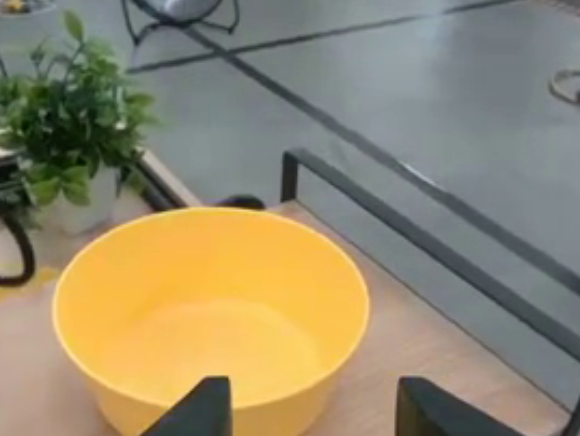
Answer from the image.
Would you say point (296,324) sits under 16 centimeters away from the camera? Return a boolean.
False
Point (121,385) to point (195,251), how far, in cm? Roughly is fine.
Estimated: 6 centimeters.
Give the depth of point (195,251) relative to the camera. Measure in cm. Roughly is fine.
The camera is 30 centimeters from point (195,251).
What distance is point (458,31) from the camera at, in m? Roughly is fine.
3.55 meters or so.
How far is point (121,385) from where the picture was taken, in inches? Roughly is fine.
I'd estimate 11 inches.
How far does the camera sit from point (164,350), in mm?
299 millimeters from the camera.
